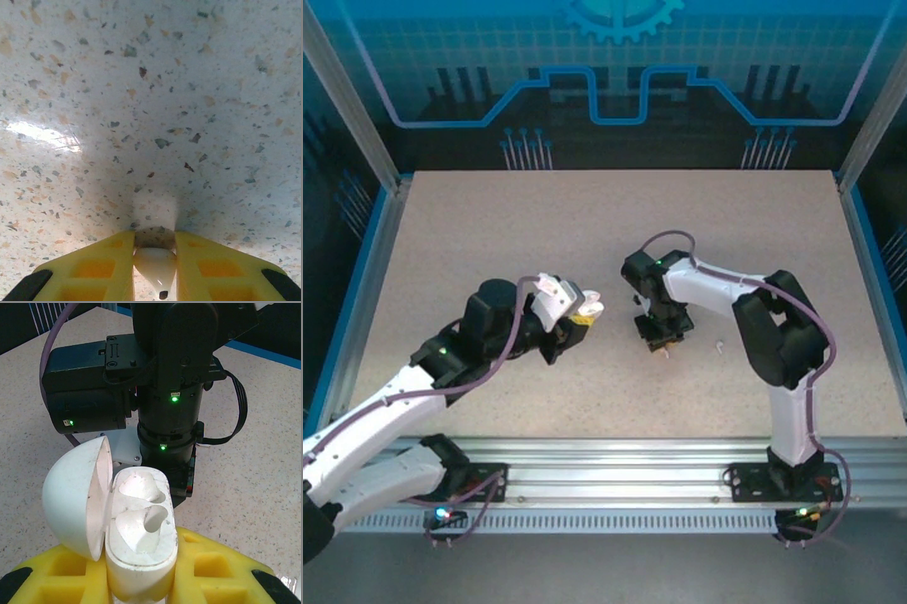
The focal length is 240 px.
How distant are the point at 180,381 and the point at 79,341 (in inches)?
21.57

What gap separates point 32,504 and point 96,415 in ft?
0.689

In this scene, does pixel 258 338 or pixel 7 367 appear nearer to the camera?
pixel 7 367

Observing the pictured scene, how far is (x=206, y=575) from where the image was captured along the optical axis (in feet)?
0.228

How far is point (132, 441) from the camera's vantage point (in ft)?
0.913

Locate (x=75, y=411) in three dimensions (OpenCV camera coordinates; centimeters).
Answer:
(-5.9, -3.3, 18.8)

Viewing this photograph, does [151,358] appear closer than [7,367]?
Yes

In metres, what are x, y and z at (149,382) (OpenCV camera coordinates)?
(-0.001, -0.052, 0.179)

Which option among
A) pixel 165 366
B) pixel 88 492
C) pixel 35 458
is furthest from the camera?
pixel 35 458

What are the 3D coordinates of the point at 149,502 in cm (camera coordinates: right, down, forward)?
(0.0, 1.5, 7.6)

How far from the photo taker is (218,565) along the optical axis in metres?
0.068

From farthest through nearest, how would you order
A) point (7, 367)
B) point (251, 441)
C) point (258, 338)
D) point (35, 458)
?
point (258, 338) → point (7, 367) → point (251, 441) → point (35, 458)

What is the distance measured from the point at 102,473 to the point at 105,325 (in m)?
0.717

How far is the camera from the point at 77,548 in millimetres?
61

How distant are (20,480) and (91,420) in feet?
0.742

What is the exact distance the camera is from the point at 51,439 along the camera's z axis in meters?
0.406

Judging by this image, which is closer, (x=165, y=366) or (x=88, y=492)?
(x=88, y=492)

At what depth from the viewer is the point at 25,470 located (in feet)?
1.195

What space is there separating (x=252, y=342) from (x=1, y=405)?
0.627 meters

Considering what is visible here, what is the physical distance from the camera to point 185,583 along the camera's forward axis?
2.25 inches

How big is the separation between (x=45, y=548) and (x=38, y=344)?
0.524 m

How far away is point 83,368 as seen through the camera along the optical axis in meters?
0.172

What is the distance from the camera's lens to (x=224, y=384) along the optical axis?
1.742 ft
